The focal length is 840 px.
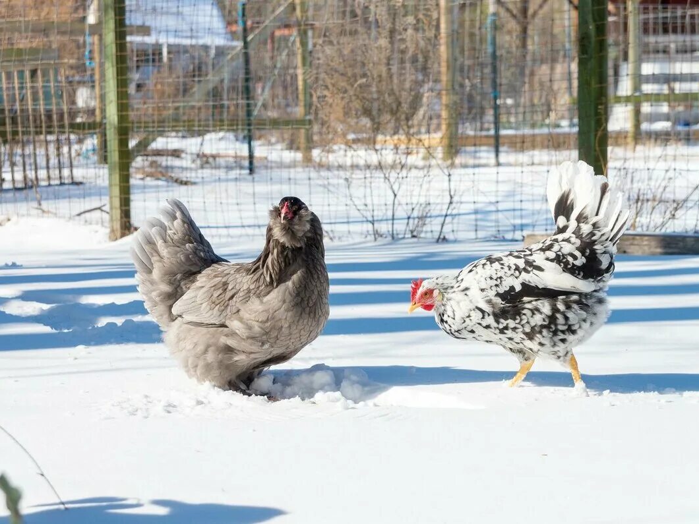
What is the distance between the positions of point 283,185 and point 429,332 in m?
6.15

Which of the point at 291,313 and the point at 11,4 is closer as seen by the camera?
the point at 291,313

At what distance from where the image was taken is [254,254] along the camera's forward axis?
6.55 m

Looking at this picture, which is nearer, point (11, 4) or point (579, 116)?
point (579, 116)

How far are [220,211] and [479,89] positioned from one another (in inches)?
283

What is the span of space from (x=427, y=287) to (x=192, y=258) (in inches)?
44.3

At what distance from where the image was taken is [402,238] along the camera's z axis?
23.8 feet

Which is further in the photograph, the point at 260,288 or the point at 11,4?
the point at 11,4

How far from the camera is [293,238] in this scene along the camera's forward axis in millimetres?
3413

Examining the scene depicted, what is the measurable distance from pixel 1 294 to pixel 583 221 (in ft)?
11.3

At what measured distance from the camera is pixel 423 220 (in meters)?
7.35

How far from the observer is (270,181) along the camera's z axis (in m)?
10.4

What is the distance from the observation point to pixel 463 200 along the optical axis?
9550mm

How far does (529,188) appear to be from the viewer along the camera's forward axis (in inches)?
395

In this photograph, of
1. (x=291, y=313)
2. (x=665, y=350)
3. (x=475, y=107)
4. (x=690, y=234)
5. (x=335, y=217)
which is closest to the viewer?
(x=291, y=313)

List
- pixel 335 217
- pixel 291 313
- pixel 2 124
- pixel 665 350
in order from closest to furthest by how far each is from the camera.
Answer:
pixel 291 313
pixel 665 350
pixel 335 217
pixel 2 124

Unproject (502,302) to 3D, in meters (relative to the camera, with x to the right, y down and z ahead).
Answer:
(0.62, 0.17, 3.40)

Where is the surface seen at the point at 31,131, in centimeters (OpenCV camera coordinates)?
(-327, -134, 863)

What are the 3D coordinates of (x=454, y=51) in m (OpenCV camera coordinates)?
(1.43, -2.89, 11.45)

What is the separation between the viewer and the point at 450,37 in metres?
11.9

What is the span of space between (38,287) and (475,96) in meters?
11.8

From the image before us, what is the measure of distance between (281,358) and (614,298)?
2.36 m

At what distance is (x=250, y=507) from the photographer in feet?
7.23
